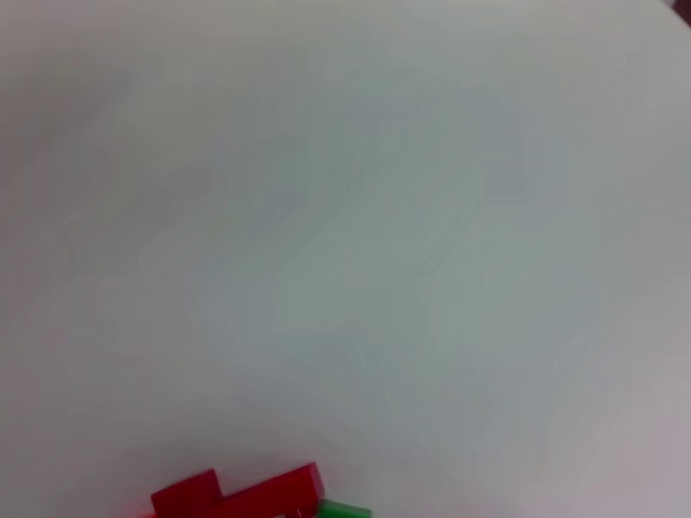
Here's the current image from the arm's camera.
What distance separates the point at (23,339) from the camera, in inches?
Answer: 8.6 inches
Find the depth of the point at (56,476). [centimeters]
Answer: 21.0 centimeters
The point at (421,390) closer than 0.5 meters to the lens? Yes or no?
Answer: Yes
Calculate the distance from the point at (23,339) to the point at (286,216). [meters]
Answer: 0.095 meters
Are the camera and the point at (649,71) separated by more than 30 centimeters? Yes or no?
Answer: No
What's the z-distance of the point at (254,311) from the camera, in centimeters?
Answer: 21.2 centimeters
